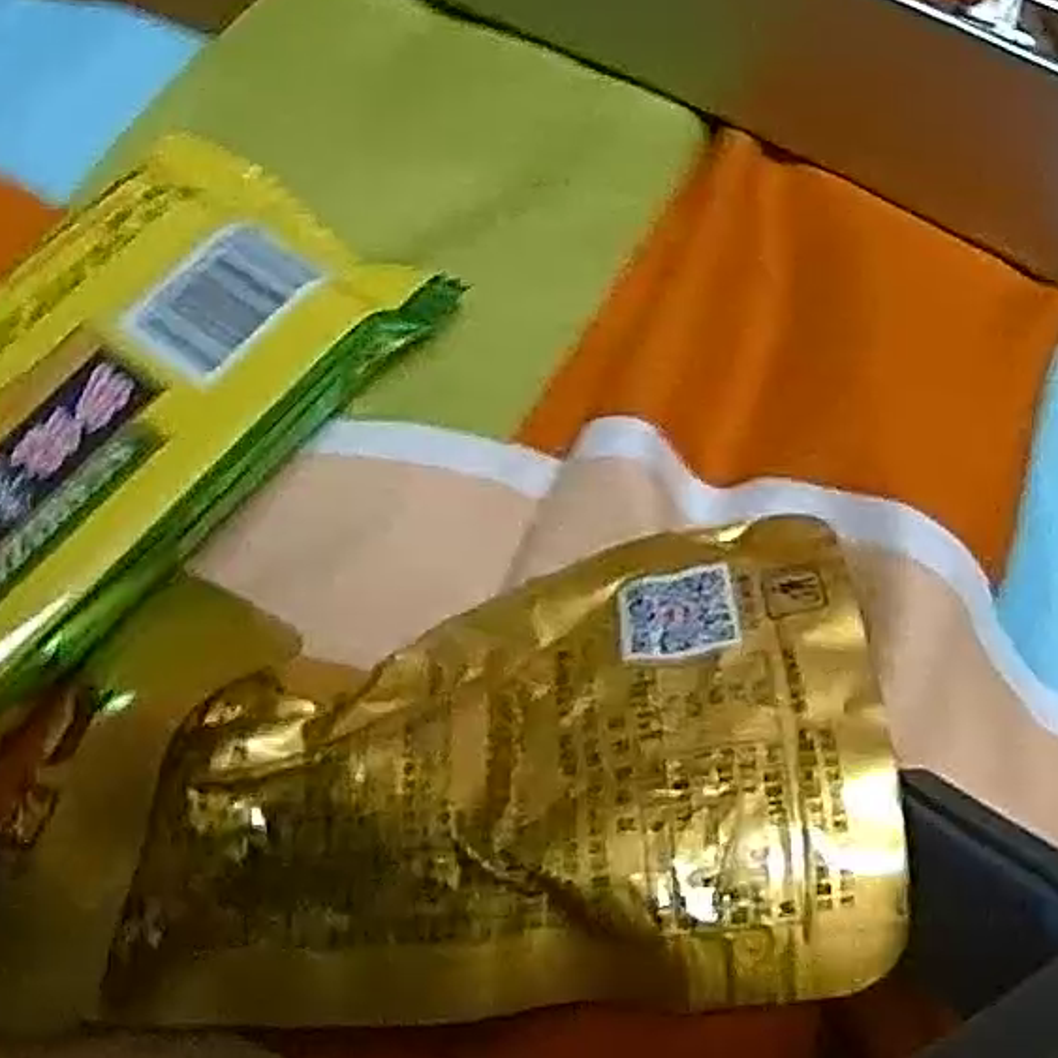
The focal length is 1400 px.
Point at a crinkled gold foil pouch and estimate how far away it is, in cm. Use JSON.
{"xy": [624, 782], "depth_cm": 14.2}
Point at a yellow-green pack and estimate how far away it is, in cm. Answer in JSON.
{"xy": [166, 350], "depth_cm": 18.2}
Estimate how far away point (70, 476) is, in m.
0.172
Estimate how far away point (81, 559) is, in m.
0.166
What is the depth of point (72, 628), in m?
0.165
